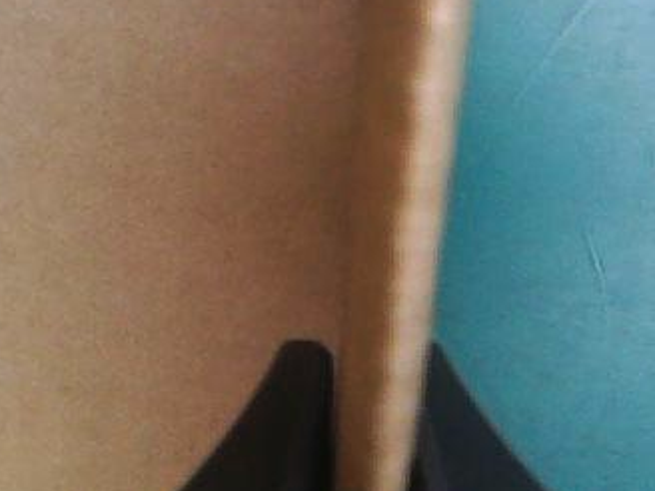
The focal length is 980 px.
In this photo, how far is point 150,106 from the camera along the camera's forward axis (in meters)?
0.164

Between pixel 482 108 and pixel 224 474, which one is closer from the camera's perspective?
pixel 224 474

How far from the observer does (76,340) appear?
0.591 ft

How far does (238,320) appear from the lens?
176 millimetres

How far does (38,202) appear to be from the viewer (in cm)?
17.2

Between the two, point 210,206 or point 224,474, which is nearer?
point 224,474

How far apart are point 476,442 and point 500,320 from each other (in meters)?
0.101

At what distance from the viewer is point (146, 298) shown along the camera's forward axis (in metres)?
0.176

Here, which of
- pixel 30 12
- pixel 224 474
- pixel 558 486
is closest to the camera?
pixel 224 474

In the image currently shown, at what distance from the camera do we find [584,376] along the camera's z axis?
0.195 metres

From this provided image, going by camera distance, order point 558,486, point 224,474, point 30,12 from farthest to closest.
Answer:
1. point 558,486
2. point 30,12
3. point 224,474

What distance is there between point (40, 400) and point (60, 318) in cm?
1.7

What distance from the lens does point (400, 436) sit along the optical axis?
0.099 meters

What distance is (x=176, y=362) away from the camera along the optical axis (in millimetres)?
180

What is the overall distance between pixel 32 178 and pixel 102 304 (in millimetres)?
25

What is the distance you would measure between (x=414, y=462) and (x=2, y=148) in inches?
4.11

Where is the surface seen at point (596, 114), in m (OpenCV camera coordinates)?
(0.050, -0.024, 0.181)

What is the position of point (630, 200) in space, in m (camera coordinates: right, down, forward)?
(0.057, -0.008, 0.185)

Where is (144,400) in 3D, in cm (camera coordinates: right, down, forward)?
(-3.3, 2.8, 18.3)

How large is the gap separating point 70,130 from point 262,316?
46 millimetres

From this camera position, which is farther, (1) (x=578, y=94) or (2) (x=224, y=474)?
(1) (x=578, y=94)

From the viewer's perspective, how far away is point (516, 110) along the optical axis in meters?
0.182

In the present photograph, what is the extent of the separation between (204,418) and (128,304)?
0.99 inches
